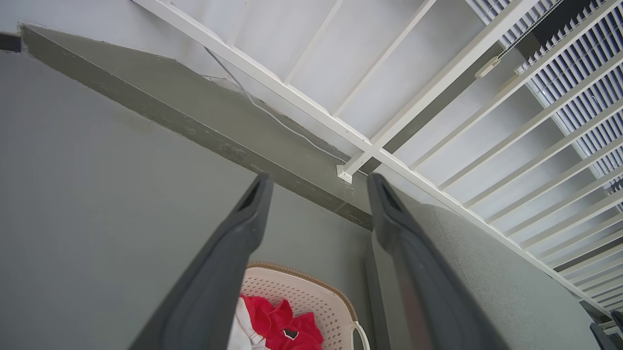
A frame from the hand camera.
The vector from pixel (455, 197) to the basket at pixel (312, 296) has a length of 96.8 centimetres.
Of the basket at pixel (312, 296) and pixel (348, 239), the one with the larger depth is pixel (348, 239).
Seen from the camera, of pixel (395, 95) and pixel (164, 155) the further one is pixel (395, 95).
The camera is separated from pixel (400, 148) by 110.7 centimetres.
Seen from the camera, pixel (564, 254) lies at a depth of 122.0 centimetres.
